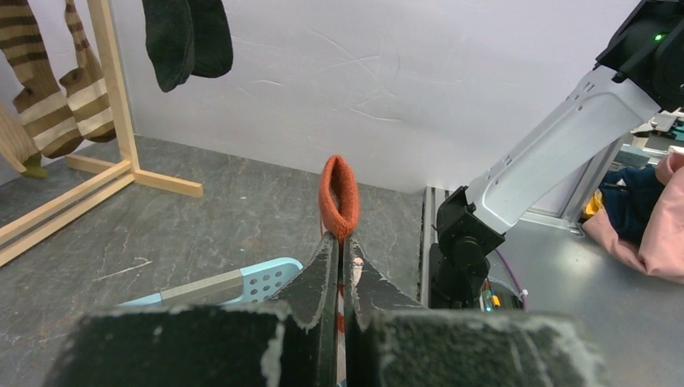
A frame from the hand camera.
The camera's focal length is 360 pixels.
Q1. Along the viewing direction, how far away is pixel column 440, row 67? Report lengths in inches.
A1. I'd say 25.8 inches.

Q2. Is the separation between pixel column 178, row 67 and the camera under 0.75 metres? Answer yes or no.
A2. Yes.

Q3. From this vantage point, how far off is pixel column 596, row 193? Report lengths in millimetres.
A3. 697 millimetres or so.

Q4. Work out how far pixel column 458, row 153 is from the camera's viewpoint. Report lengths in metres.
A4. Close to 0.727 metres.

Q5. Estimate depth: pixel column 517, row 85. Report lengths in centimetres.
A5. Roughly 64.4 centimetres from the viewpoint.

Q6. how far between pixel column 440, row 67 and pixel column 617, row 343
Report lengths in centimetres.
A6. Roughly 51.0 centimetres in a straight line.

